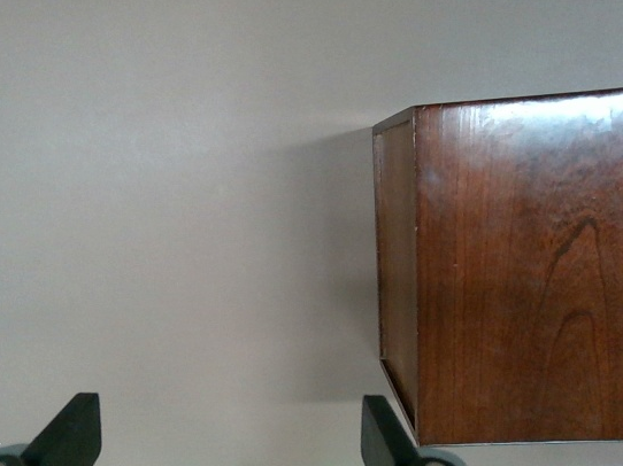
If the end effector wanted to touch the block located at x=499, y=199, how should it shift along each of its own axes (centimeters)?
23.3 right; 8.8 up; 25.5 forward
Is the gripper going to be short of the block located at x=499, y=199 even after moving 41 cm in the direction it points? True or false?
False
